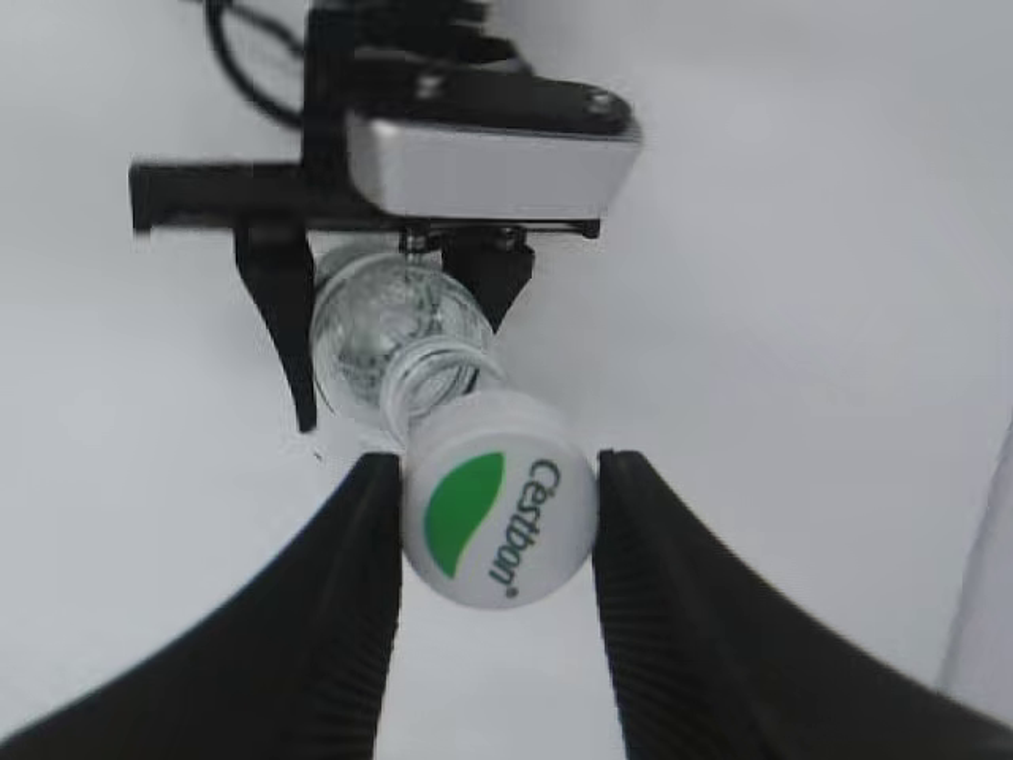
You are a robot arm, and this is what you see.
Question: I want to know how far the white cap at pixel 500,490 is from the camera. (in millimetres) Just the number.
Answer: 109

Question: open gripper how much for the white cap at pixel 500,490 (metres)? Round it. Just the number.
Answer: 0.03

